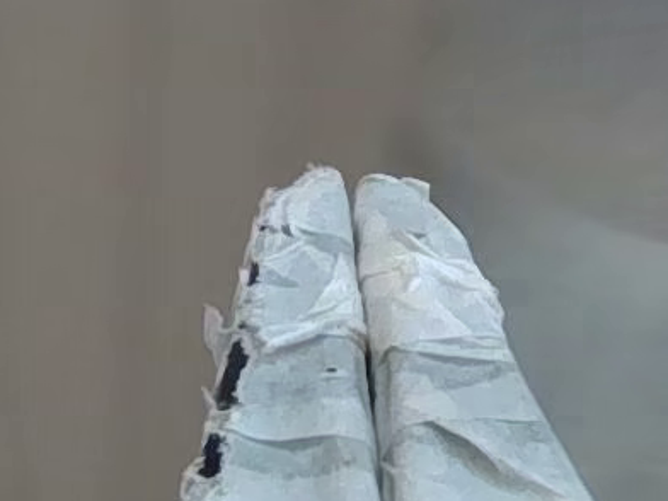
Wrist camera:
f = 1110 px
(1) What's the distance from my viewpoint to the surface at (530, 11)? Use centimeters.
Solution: 53.6 cm
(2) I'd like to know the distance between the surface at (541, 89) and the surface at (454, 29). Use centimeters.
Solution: 4.7 cm
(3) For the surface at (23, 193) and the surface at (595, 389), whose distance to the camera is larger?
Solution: the surface at (595, 389)
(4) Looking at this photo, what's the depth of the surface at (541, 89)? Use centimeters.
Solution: 49.3 cm
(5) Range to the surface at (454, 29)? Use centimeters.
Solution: 50.2 cm
